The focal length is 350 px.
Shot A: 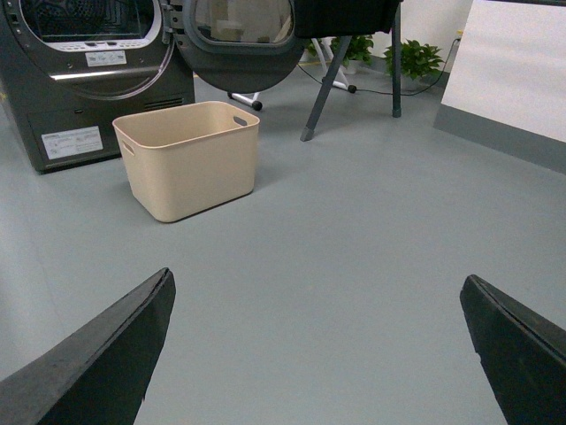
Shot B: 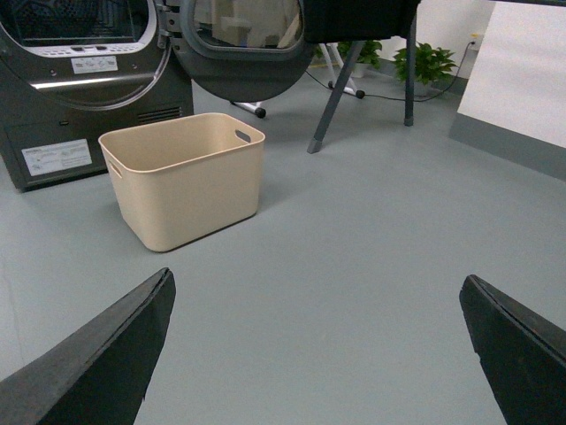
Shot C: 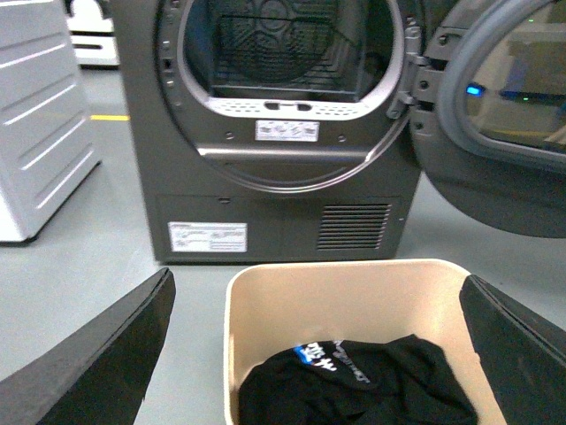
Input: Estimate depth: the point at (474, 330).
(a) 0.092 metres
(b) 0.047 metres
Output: (a) 0.092 metres
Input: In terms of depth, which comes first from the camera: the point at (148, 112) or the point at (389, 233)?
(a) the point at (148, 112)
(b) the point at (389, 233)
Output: (a) the point at (148, 112)
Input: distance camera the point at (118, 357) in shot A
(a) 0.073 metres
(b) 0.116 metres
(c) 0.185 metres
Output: (a) 0.073 metres
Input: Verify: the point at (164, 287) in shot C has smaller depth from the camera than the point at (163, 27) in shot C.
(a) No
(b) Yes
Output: (b) Yes
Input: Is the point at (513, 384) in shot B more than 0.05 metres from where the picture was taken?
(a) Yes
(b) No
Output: (a) Yes
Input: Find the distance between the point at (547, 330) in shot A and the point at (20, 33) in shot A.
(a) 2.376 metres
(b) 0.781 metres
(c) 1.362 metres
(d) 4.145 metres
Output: (c) 1.362 metres
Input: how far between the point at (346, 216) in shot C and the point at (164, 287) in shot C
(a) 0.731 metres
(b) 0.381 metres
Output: (a) 0.731 metres
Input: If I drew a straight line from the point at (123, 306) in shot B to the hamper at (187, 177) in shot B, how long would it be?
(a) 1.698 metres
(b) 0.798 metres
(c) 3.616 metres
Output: (b) 0.798 metres
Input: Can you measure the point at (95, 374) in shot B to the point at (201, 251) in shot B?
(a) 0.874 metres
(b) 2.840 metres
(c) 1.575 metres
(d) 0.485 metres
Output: (a) 0.874 metres
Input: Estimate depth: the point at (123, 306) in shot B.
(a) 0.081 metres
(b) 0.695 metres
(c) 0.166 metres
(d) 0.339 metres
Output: (a) 0.081 metres
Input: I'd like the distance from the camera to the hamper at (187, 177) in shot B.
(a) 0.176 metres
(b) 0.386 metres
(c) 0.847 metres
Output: (c) 0.847 metres
